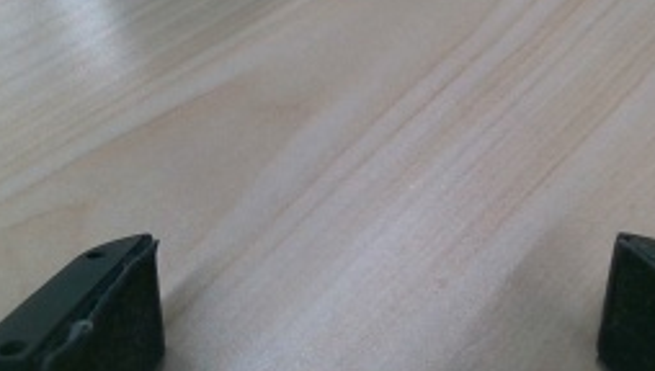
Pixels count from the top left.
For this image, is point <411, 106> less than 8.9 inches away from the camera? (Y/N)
Y

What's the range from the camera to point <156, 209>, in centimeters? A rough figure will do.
12

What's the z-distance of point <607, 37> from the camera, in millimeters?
146

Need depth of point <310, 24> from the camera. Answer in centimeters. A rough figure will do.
15

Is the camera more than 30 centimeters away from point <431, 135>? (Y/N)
N

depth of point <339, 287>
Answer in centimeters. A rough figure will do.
11

